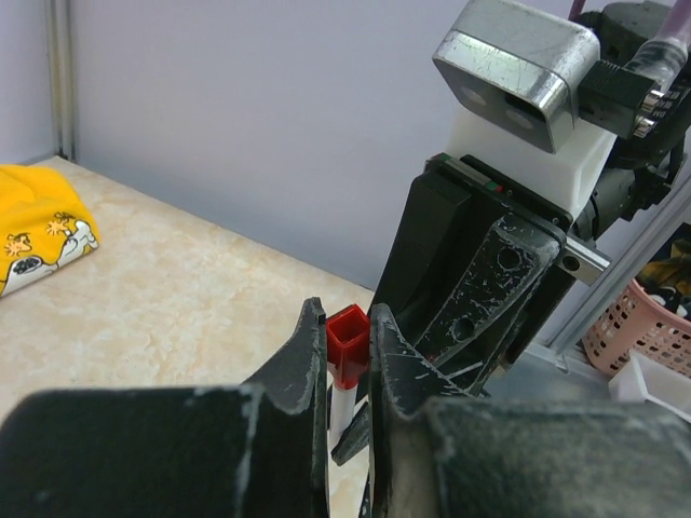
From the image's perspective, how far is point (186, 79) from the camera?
70.3 cm

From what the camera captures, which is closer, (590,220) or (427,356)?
(427,356)

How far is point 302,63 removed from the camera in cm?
64.3

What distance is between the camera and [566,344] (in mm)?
763

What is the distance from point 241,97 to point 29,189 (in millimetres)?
333

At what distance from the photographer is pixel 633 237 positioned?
65.4cm

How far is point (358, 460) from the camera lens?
478 millimetres

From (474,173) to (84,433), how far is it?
0.493ft

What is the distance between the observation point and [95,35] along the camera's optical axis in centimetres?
70.4

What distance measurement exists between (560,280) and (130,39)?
78.6cm

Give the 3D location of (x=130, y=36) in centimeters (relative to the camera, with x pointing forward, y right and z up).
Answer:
(69.0, -36.6, 37.0)

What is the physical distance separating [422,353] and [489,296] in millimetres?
34

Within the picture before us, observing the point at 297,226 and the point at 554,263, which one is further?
the point at 297,226

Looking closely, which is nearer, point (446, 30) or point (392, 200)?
point (446, 30)

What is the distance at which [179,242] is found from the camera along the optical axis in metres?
0.667

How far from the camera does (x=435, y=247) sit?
157mm

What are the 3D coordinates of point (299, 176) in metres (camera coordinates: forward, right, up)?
(0.738, -0.090, 0.146)
